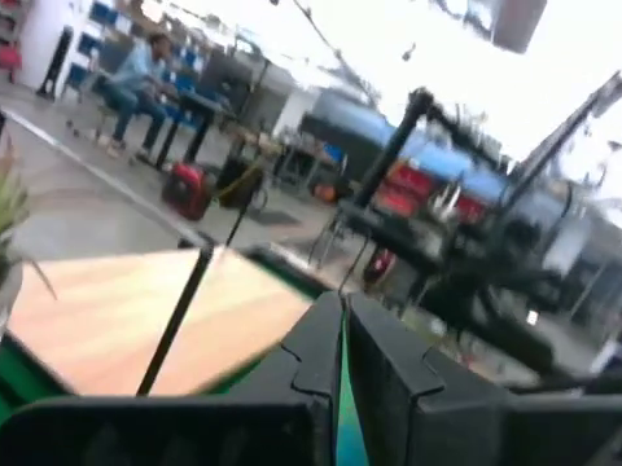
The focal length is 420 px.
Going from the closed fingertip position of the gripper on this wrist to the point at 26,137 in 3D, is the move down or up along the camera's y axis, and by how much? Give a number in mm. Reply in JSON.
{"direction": "up", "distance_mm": 860}

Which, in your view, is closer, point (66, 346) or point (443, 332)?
point (66, 346)

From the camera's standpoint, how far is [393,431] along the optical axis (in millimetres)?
67

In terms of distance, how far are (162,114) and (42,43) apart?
1959mm

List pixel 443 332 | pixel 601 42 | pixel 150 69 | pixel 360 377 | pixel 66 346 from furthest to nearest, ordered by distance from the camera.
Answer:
pixel 150 69 > pixel 601 42 > pixel 443 332 > pixel 66 346 > pixel 360 377

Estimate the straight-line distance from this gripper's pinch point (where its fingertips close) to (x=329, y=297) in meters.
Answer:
0.009

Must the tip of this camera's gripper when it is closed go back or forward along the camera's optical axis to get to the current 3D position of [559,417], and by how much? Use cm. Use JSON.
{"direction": "back", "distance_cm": 7.4}

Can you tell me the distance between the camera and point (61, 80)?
17.156 ft

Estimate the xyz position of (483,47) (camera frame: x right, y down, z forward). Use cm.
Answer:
(173.3, -186.4, 422.2)

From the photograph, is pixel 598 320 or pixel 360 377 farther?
pixel 598 320

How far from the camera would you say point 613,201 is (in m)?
4.385

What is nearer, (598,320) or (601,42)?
(601,42)

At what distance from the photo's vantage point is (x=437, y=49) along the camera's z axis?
4.369m

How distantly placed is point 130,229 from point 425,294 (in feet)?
8.681

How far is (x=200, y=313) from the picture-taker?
0.447 meters

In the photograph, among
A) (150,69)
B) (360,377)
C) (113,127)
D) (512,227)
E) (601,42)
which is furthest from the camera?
(113,127)

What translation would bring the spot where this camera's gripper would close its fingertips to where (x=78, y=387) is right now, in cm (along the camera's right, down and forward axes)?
(-16.3, 8.2, 16.3)

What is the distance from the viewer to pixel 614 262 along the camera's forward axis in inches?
176.61

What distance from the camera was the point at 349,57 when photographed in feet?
15.488

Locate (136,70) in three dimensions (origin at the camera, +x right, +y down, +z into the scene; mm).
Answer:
(-1887, -1757, 4505)

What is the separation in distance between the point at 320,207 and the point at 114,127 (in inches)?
103.99

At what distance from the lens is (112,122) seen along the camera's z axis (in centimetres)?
505.7

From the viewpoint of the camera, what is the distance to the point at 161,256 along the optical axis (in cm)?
52.6

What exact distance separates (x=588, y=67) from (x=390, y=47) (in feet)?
6.145

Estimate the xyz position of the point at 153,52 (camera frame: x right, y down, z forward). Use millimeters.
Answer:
(-1775, -2034, 4694)

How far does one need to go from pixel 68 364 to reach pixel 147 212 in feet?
11.037

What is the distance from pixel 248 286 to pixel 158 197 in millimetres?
3640
